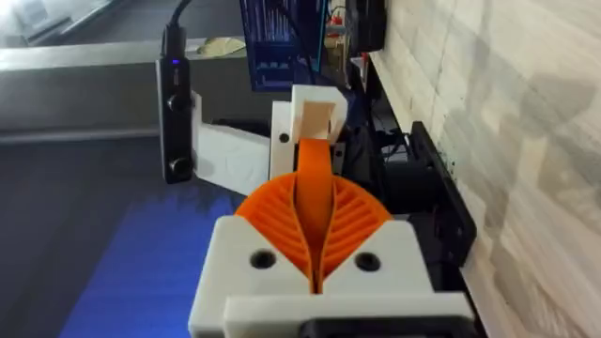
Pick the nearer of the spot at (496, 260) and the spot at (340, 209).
spot at (340, 209)
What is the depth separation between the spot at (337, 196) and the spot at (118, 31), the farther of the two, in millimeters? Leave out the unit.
3888
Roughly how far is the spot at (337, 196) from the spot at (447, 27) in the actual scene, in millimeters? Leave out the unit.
294
